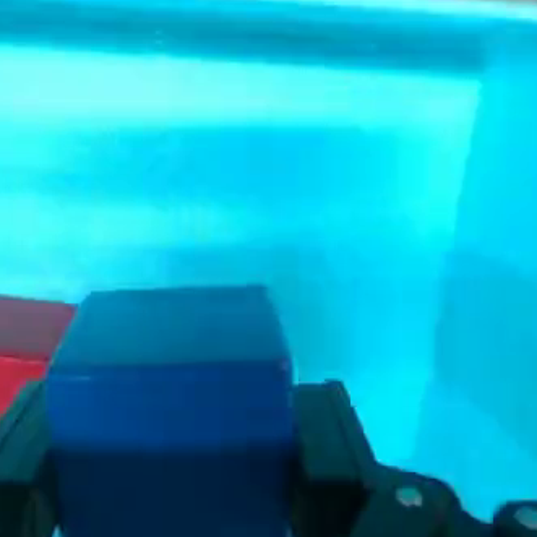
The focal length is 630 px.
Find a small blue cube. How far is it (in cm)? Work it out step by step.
Pixel: (167, 386)
Endpoints: (53, 438), (293, 428)
Size in the image = √((293 - 53)² + (438 - 428)²) = 240 px
Actual size ≈ 4.3 cm
Distance from the camera = focal length · actual size / size in the image = 630 · 4.3 / 240 = 11.3 cm
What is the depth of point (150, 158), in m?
0.259
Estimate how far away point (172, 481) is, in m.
0.115
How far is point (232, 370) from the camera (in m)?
0.111
